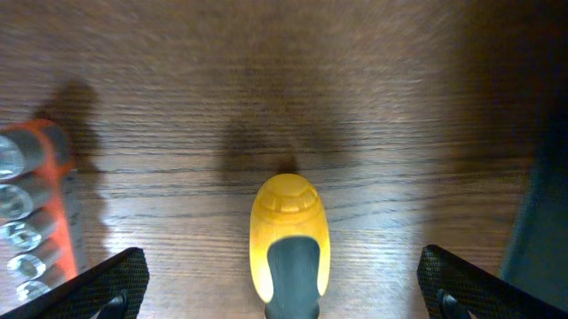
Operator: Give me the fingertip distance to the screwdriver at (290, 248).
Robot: 0.5 centimeters in a straight line.
